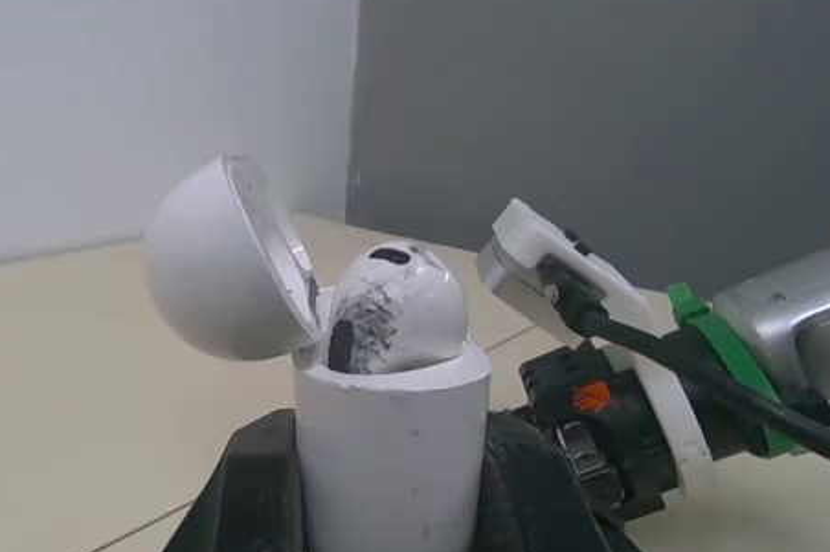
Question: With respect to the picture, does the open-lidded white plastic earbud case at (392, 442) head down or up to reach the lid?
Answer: Up

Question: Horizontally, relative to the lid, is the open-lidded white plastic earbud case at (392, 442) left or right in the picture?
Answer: Right

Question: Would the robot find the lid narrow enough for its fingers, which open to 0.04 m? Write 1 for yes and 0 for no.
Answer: 1

